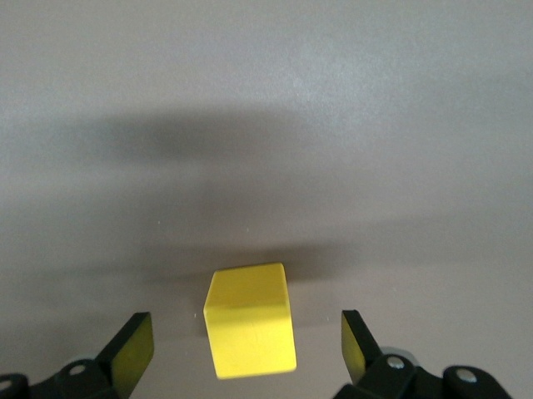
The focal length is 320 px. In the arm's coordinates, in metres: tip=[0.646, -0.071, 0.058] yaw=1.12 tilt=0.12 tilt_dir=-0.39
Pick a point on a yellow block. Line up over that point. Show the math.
Yellow block: at (246, 309)
Spot straight below the gripper: (249, 289)
Error right in the image ≈ -0.001 m
Error up in the image ≈ -0.006 m
Image right, in the arm's axes = (cos(yaw), sin(yaw)) = (cos(1.12), sin(1.12)) = (0.436, 0.900)
Image up, in the arm's axes = (-sin(yaw), cos(yaw)) = (-0.900, 0.436)
Move = error right × image right + error up × image up = -0.001 × (0.436, 0.900) + (-0.006) × (-0.900, 0.436) = (0.005, -0.004) m
New position = tip + move = (0.646, -0.071) + (0.005, -0.004) = (0.651, -0.075) m
Distance to move = √(0.005² + (-0.004)²) = 0.006 m
Lined up to begin with (within 0.02 m)? 0.006 < 0.02, so yes
